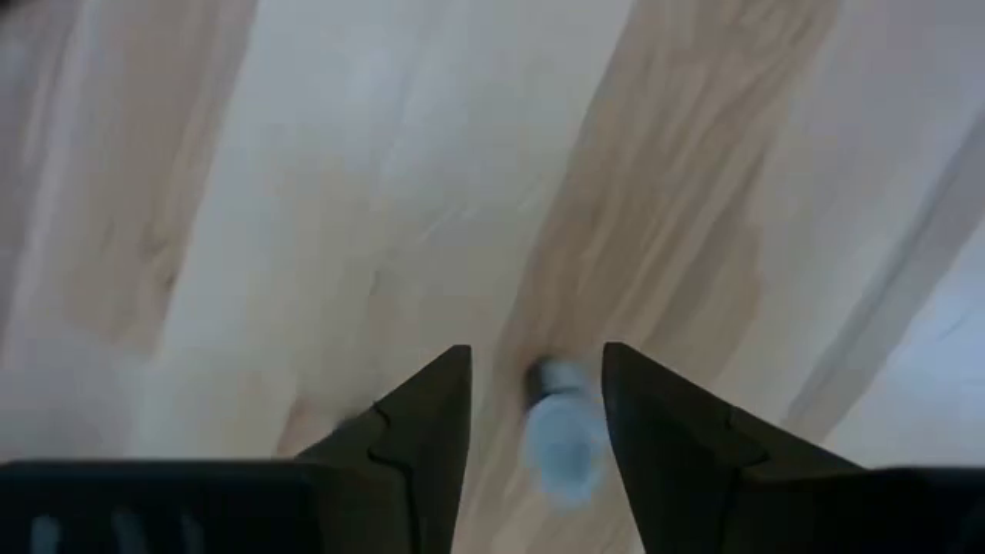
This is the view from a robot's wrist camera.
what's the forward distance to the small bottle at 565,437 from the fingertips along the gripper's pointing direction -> 21 millimetres
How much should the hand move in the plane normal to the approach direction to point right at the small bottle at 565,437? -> right 9 millimetres and down 35 millimetres
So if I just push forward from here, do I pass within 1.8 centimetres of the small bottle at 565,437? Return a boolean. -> false
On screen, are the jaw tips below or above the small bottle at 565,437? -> above
